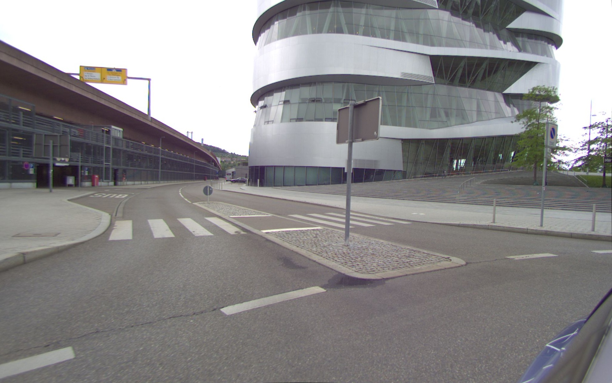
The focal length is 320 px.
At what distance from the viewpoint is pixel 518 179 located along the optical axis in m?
50.2

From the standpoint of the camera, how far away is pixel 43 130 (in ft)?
97.8

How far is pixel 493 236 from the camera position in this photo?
948 cm

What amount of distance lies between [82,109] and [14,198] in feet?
105

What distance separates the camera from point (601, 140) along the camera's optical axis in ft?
142

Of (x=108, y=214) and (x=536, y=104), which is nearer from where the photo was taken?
(x=108, y=214)

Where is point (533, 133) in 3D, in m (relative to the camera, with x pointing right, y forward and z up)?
(34.57, 47.32, 7.76)

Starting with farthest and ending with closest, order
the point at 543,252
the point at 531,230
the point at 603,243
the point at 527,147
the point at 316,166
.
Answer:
the point at 316,166 > the point at 527,147 > the point at 531,230 > the point at 603,243 > the point at 543,252

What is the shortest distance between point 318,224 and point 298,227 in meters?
1.10

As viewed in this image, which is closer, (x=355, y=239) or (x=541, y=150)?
(x=355, y=239)

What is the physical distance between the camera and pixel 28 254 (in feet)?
17.5

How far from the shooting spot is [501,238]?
9.31 metres

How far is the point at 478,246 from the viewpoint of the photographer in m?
8.00

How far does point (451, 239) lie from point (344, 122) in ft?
14.4

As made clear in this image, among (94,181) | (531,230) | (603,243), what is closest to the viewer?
(603,243)

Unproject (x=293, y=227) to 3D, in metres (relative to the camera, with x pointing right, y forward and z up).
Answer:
(-0.29, 10.14, -1.21)

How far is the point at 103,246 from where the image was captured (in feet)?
22.1

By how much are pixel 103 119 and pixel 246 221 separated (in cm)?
4898

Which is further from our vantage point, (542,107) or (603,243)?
(542,107)

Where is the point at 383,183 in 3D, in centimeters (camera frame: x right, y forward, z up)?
(1307, 5071, 74)

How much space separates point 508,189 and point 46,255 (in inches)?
1623

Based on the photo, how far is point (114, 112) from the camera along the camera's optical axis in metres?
47.3

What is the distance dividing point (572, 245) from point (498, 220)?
4075 mm
